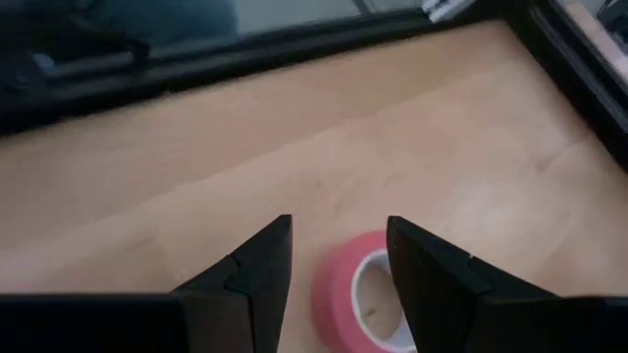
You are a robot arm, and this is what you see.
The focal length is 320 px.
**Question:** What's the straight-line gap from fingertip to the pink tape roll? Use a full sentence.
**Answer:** The pink tape roll is located 4.8 centimeters from the end effector's fingertips.

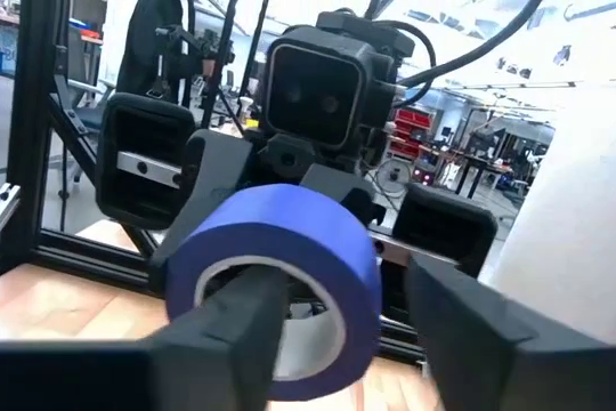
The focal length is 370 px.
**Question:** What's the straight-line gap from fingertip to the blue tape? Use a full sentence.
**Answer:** The blue tape is located 2.8 centimeters from the end effector's fingertips.

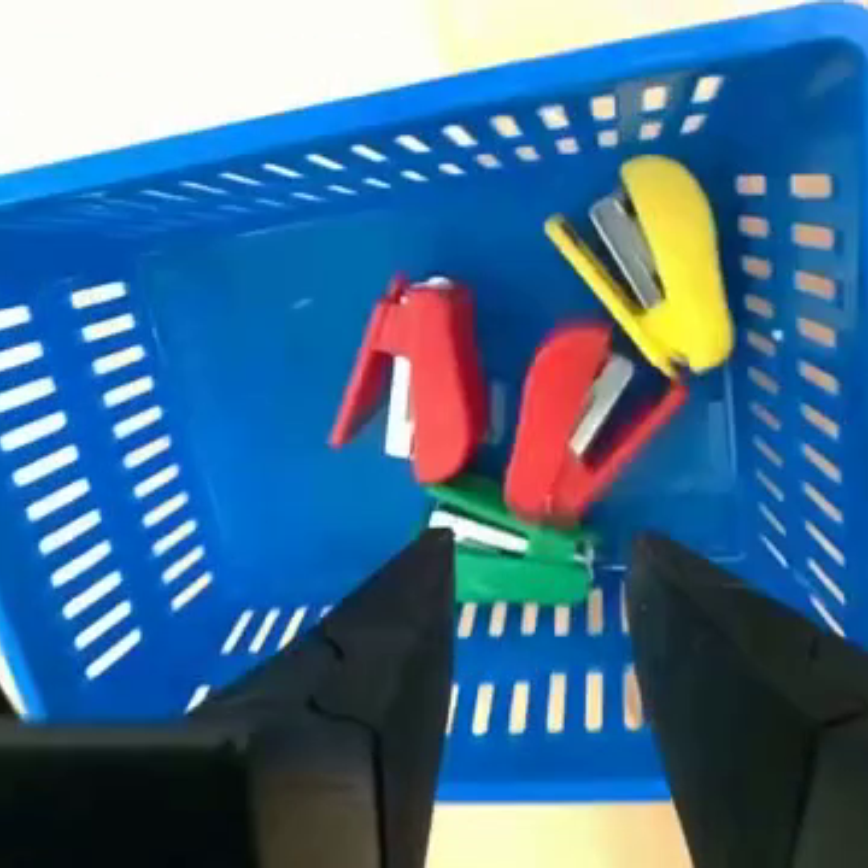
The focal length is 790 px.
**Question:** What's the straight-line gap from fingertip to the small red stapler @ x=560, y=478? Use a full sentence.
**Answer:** The small red stapler @ x=560, y=478 is located 4.9 centimeters from the end effector's fingertips.

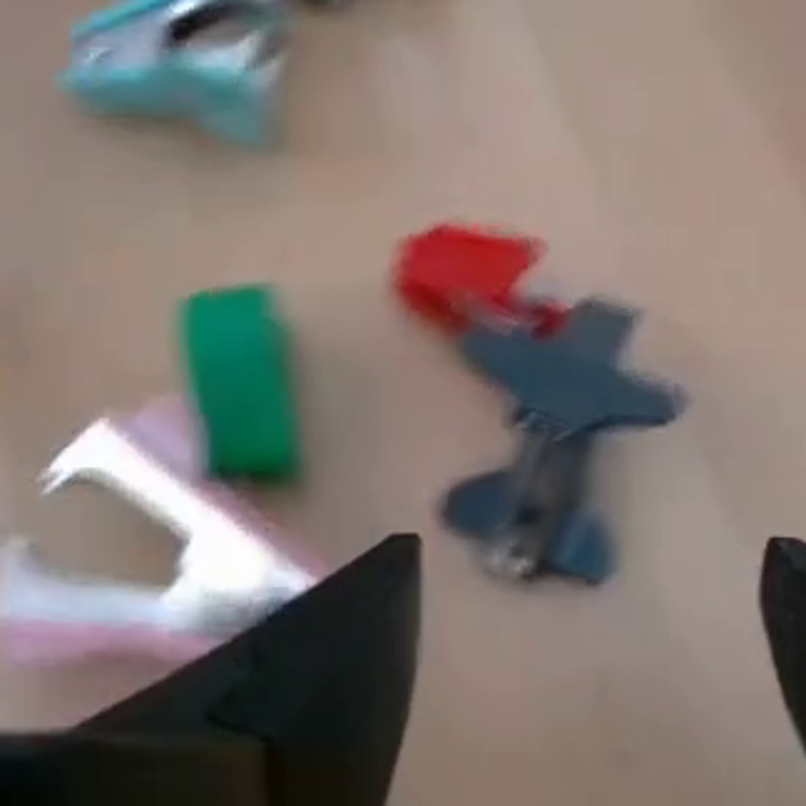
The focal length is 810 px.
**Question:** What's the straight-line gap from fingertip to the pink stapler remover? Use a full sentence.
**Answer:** The pink stapler remover is located 9.7 centimeters from the end effector's fingertips.

